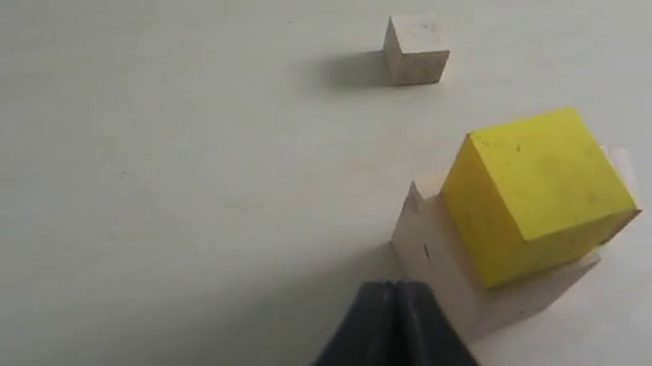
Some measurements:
Real-world size check: the small pale wood cube at [416, 47] or the yellow cube at [535, 195], which is smaller?
Answer: small pale wood cube
Which lateral direction should the yellow cube at [535, 195] be displaced in so that it is horizontally centred in the frame, the camera remaining stationary?
Answer: left
Across the image, toward the yellow cube at [535, 195], which way does the small pale wood cube at [416, 47] need to go? Left or right?
Answer: right
